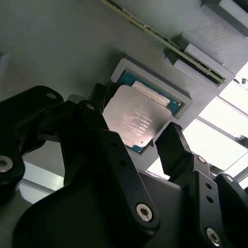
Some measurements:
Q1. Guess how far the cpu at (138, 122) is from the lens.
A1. about 0.149 m

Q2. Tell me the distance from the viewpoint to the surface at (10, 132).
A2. about 0.072 m

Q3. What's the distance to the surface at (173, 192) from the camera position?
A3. about 0.087 m

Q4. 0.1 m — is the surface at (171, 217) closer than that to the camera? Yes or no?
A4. yes

